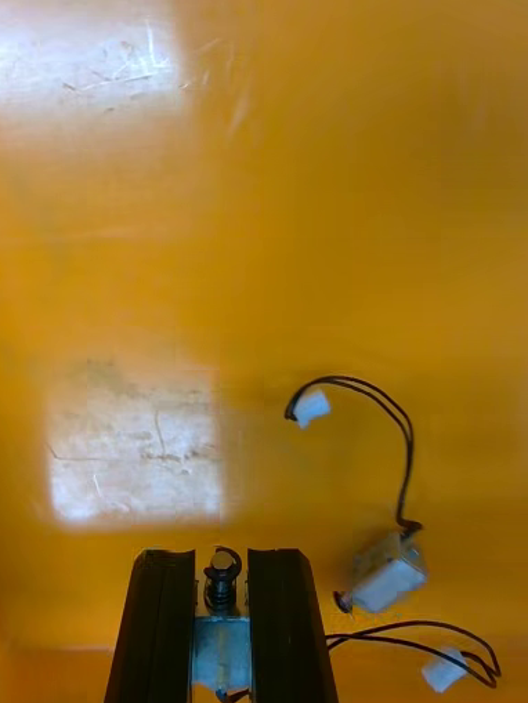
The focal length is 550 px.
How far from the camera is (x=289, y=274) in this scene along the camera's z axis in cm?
12.0

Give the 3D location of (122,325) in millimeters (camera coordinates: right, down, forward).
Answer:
(-33, -6, 125)

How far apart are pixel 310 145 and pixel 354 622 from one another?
137 millimetres

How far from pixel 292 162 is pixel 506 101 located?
1.68 inches

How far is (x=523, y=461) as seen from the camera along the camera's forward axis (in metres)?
0.143

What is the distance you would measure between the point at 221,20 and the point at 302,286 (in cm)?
5.6

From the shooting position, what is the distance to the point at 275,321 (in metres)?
0.125

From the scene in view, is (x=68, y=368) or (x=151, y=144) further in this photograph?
(x=68, y=368)

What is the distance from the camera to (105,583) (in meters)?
0.164

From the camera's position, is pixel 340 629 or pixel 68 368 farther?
pixel 340 629

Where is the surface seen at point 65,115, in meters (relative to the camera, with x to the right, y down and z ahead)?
(-0.040, -0.047, 0.103)

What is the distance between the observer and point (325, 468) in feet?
0.473

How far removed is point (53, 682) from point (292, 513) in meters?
0.096

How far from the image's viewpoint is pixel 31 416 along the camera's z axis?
0.448 feet

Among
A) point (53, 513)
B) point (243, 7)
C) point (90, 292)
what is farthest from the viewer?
point (53, 513)

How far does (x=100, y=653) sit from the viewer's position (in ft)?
0.576

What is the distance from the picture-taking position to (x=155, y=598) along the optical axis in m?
0.096

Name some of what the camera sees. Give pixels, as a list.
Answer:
- black cable (351, 636)
